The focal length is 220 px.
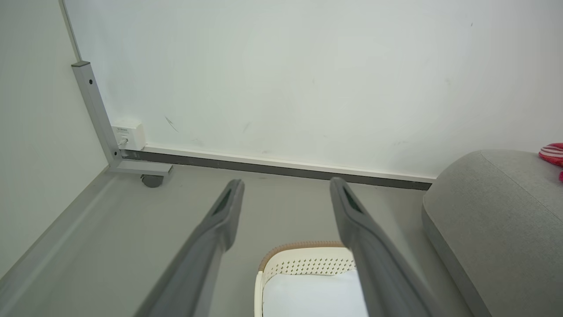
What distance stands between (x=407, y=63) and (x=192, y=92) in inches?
25.67

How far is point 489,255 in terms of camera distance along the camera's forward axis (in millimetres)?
440

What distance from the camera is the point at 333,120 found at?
720 mm

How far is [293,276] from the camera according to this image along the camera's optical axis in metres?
0.483

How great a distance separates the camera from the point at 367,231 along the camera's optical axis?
0.075 m

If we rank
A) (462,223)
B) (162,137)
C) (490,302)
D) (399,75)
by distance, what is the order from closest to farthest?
(490,302)
(462,223)
(399,75)
(162,137)

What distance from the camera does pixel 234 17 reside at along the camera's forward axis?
1.805 feet

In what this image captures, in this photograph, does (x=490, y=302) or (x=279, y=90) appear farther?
(x=279, y=90)

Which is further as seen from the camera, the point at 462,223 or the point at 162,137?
the point at 162,137

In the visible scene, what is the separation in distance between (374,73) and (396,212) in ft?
1.587

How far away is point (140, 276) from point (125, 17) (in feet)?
2.179

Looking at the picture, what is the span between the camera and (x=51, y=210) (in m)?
0.460

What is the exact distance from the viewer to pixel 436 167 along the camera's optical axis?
0.838 m

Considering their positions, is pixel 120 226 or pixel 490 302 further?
pixel 120 226

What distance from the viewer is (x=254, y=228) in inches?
25.06

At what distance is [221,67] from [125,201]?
1.646ft

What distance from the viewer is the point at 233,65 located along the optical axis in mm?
620

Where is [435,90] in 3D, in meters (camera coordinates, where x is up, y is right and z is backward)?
(0.248, 0.481, -0.657)

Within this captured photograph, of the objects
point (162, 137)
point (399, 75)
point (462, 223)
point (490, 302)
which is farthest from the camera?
point (162, 137)

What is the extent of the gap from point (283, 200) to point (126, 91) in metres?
0.620

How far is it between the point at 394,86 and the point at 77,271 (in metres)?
0.977

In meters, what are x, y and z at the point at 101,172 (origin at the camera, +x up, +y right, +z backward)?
(-0.012, -0.534, -0.616)

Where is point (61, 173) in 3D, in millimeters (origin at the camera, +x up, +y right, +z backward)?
(-11, -519, -480)
